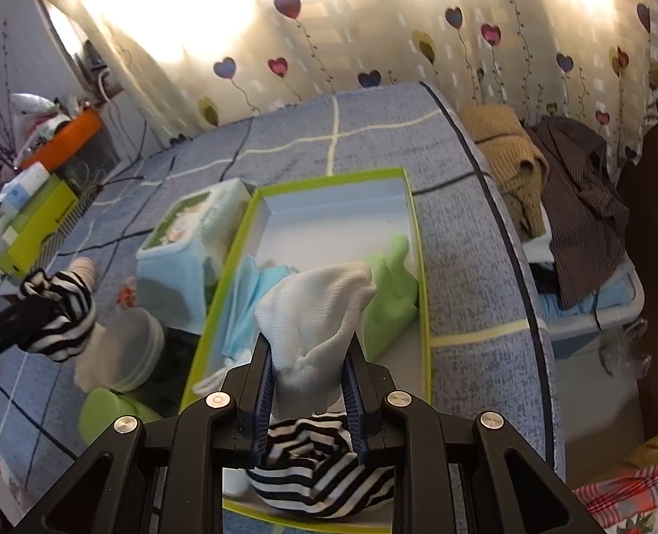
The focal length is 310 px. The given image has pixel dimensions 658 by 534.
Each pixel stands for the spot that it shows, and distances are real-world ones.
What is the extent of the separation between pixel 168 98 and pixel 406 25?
540 millimetres

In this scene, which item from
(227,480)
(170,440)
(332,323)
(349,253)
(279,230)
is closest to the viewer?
(170,440)

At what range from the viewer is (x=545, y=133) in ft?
1.787

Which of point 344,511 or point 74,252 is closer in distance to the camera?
point 344,511

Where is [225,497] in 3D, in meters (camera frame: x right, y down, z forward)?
(-0.060, 0.142, 0.142)

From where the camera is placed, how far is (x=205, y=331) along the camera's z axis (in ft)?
0.690

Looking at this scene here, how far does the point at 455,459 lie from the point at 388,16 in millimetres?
655

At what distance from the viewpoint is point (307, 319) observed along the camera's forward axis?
0.108 meters

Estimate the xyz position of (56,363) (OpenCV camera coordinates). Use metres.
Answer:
(-0.362, 0.135, 0.276)

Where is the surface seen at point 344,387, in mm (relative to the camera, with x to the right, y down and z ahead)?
(6, 41, 99)

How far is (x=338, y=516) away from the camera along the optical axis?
0.122 metres

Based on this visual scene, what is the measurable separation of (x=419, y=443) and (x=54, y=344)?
17.3cm

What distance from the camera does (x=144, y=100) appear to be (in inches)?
20.27

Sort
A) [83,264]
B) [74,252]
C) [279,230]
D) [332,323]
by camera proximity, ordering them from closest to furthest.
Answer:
[332,323], [279,230], [83,264], [74,252]

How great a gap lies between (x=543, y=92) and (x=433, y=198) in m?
0.604

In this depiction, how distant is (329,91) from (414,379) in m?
0.621

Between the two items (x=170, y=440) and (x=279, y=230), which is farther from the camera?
(x=279, y=230)

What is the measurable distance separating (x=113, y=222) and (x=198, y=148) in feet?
0.722

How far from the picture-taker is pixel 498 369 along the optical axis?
6.60 inches

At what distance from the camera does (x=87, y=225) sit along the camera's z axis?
0.504m

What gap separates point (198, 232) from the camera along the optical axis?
0.233 meters

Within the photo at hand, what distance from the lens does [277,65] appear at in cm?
53.9

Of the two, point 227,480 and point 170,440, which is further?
point 227,480
